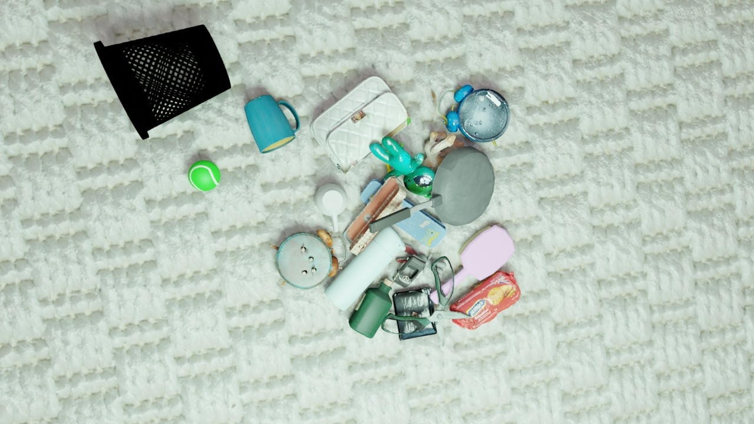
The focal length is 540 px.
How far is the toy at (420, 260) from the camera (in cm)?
122.5
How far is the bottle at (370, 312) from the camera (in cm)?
120.2
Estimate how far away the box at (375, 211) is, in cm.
116.2
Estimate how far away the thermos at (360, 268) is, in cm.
119.2
